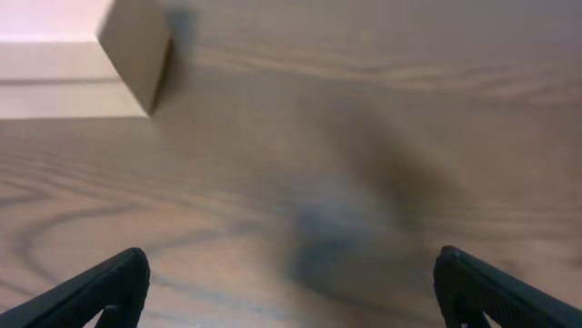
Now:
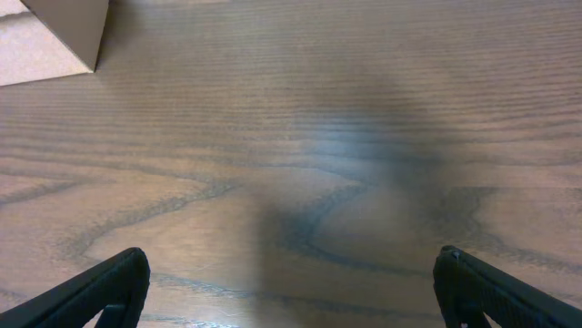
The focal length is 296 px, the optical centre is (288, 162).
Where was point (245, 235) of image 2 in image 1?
[259, 265]
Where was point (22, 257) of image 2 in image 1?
[85, 263]
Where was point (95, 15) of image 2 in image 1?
[154, 70]
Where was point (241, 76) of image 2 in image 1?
[266, 136]
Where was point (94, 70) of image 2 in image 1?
[150, 116]
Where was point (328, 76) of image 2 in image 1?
[334, 144]
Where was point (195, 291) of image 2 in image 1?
[218, 304]
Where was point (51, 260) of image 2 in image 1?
hidden
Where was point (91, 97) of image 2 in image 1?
[145, 138]
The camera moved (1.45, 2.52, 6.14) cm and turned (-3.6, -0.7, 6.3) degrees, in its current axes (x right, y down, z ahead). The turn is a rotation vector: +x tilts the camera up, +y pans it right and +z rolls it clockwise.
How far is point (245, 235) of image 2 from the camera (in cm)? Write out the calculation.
Same point in image 1: (259, 265)
Lens distortion: small
Without the rotation = (259, 265) rotated by (3.6, 0.7, -6.3) degrees = (273, 247)
Disparity in x = 273 - 245 = 28 px
Pixels from centre = 273 - 288 = -15 px
Depth = (focal length · move right - pixels from centre · move ahead) / disparity = (296 · 1.45 - (-15) · 6.14) / 28 = (429.2 - (-92.1)) / 28 = 521.3 / 28 = 18.6 cm
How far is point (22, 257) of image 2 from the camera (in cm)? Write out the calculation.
Same point in image 1: (85, 263)
Lens distortion: small
Without the rotation = (85, 263) rotated by (3.6, 0.7, -6.3) degrees = (105, 263)
Disparity in x = 105 - 22 = 83 px
Pixels from centre = 105 - 288 = -183 px
Depth = (focal length · move right - pixels from centre · move ahead) / disparity = (296 · 1.45 - (-183) · 6.14) / 83 = (429.2 - (-1123.62)) / 83 = 1552.82 / 83 = 18.7 cm
